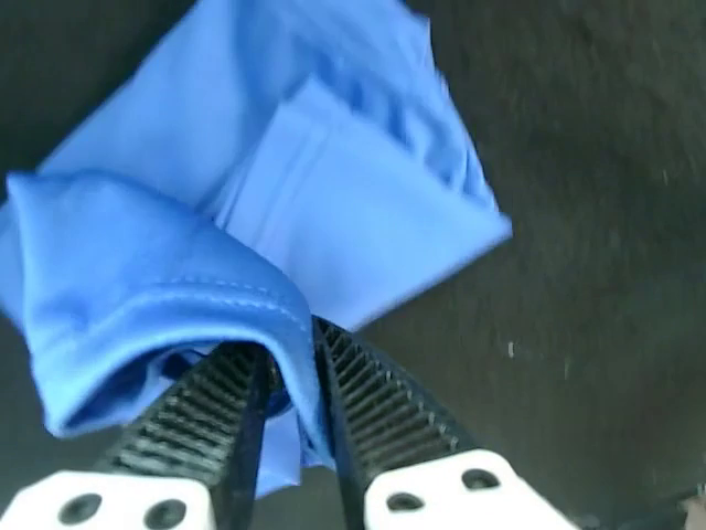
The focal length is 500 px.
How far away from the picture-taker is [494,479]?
78 mm

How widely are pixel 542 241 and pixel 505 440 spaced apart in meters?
0.091

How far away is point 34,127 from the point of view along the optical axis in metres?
0.186

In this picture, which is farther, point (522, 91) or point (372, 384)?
point (522, 91)

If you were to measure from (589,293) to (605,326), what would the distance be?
0.63 inches

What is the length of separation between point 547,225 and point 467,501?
0.451 feet

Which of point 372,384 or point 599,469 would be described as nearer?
point 372,384

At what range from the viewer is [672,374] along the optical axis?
0.204m

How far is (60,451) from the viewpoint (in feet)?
0.768

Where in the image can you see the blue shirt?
[363, 209]

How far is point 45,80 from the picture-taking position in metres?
0.181

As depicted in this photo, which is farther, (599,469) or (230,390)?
(599,469)

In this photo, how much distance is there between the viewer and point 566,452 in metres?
0.219

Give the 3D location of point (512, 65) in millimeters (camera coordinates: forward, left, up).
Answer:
(171, -58, 65)

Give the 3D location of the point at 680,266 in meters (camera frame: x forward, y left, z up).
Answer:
(0.190, -0.128, -0.003)

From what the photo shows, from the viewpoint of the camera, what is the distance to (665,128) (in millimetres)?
175

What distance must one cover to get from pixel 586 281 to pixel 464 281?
1.80 inches

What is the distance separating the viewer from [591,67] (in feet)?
0.559
